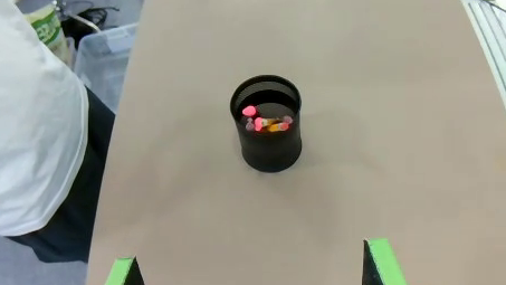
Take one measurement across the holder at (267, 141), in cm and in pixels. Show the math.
True size ≈ 12.3 cm
Edges: (265, 75), (265, 171)
Size in the image = 171 - 75 = 96 px
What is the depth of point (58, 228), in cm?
71.0
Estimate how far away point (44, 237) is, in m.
0.70
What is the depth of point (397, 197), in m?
0.49
